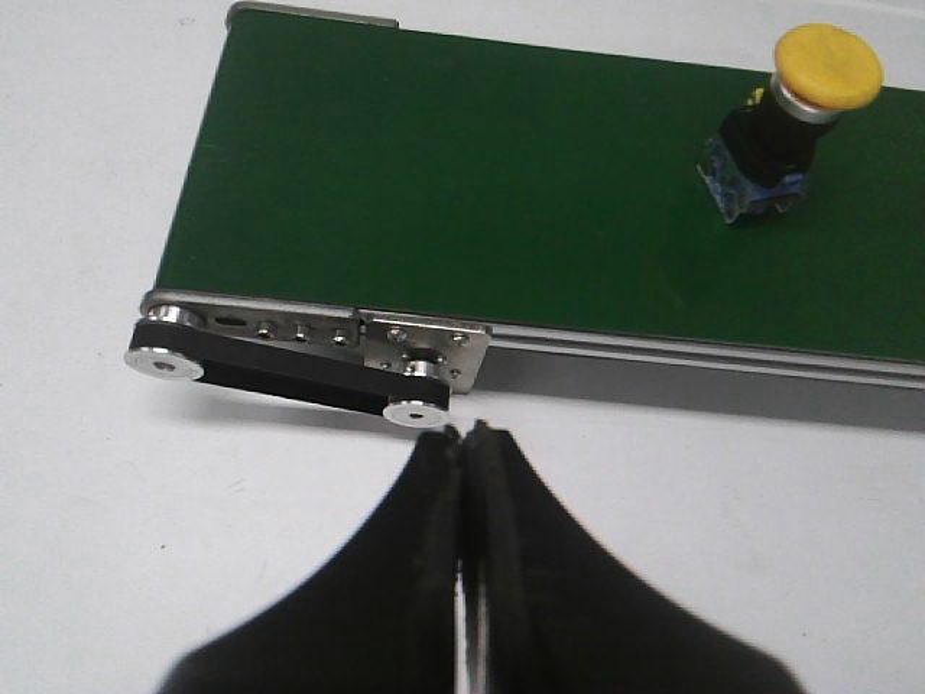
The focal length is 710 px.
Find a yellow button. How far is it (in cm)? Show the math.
Position in the image: (827, 64)
Opposite edges: (776, 45), (879, 89)
Span in the image = sqrt((879 - 776)^2 + (89 - 45)^2) = 112 px
Actual span: about 3.8 cm
Distance = focal length * actual span / span in the image = 710 * 3.8 / 112 = 24.1 cm
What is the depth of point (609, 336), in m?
0.276
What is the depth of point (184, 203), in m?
0.282
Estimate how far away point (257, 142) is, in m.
0.299
